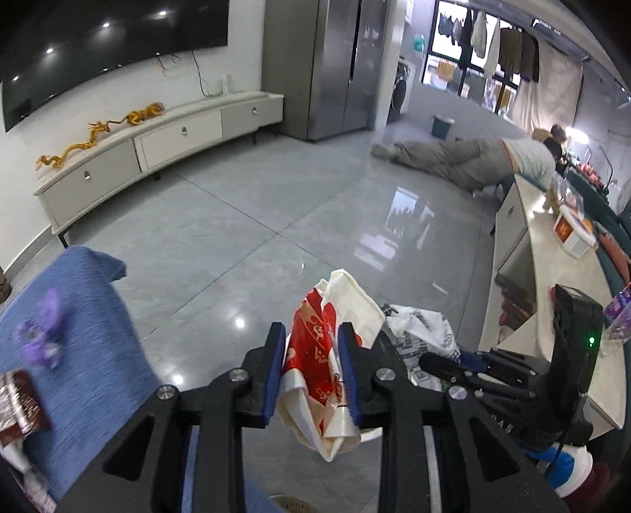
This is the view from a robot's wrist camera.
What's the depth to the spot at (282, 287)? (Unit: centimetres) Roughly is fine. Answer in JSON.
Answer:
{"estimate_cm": 81}
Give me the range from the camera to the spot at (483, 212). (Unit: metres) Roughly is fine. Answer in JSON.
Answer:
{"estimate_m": 1.36}
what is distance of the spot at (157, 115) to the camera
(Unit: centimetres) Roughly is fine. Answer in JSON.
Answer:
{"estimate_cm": 103}
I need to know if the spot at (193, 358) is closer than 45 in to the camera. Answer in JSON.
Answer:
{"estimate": true}
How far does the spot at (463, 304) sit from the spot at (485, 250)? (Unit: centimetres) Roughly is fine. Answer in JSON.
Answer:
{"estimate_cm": 48}
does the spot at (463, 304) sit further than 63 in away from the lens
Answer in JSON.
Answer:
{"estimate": false}
